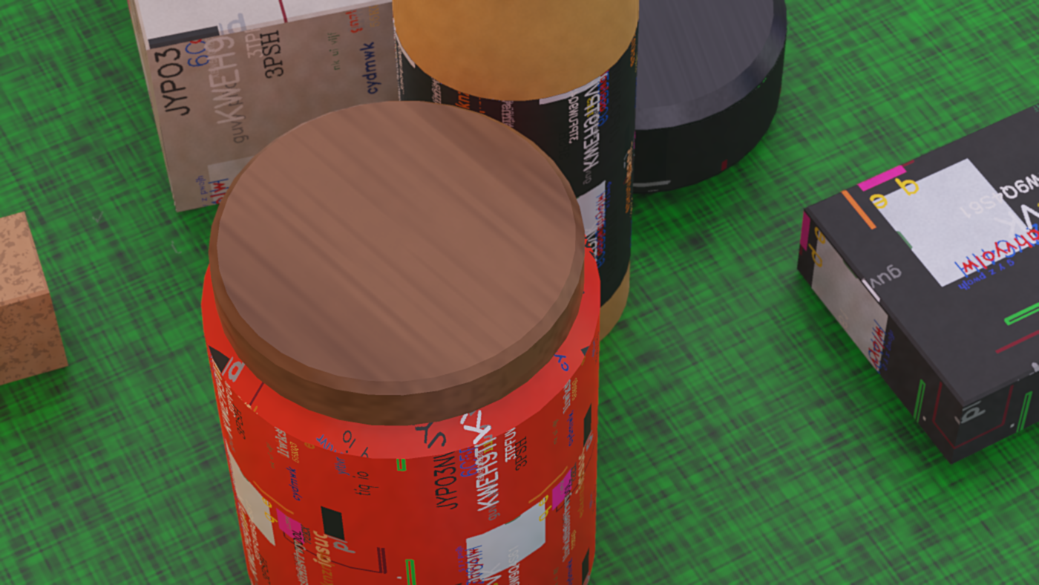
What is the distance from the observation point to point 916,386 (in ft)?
2.164

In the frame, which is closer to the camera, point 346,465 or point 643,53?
point 346,465

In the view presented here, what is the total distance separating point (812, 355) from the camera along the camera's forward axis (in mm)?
683

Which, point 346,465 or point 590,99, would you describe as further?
point 590,99

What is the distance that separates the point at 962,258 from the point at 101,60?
0.257 m

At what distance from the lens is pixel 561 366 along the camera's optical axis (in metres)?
0.548

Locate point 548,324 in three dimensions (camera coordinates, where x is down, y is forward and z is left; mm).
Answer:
(7, 534, -6)

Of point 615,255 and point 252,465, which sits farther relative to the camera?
point 615,255

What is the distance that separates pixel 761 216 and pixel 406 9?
0.157 meters

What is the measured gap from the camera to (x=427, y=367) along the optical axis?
0.526 meters

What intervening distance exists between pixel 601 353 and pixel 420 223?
5.70 inches

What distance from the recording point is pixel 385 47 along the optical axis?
2.245ft

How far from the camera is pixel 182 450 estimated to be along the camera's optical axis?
26.25 inches

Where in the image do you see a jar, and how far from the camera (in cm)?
(407, 354), 52.8 cm

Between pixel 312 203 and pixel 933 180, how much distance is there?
20.2cm

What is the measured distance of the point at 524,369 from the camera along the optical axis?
21.07 inches

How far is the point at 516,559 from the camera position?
0.582m

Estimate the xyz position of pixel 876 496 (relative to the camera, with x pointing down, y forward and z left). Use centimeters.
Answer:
(5.2, 65.6, -9.1)
